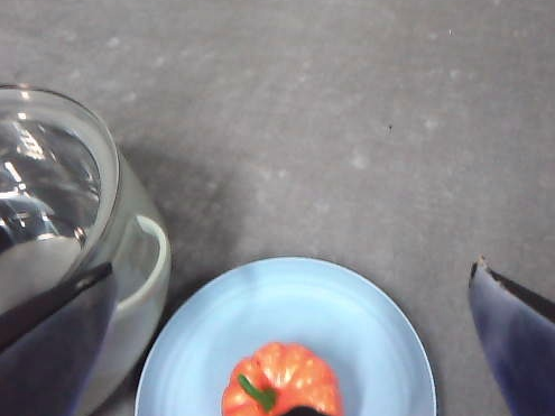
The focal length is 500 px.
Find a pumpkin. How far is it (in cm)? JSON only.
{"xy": [283, 389], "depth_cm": 30.9}
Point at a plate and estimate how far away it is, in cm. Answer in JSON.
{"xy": [377, 339], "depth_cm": 37.6}
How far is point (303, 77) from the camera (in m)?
0.572
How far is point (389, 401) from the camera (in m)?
0.351
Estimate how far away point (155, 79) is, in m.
0.591
